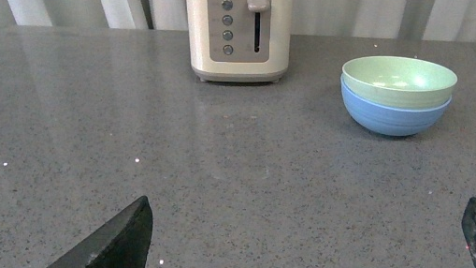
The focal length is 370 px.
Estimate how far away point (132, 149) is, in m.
0.430
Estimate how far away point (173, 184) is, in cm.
38.1
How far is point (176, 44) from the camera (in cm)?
73.1
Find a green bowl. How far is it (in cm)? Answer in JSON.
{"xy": [396, 81], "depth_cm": 51.3}
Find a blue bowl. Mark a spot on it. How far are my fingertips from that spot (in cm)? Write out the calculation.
Where the fingertips would meet: pixel (301, 210), depth ≈ 10.2 cm
Blue bowl: pixel (388, 121), depth ≈ 42.9 cm
Ahead = object depth − fingertip depth = 42.9 − 10.2 = 32.7 cm
Right of the fingertips ≈ 12.8 cm
Down from the fingertips ≈ -3.4 cm
Straight-line distance = √(ahead² + right² + down²) = √(32.7² + 12.8² + (-3.4)²) = 35.3 cm
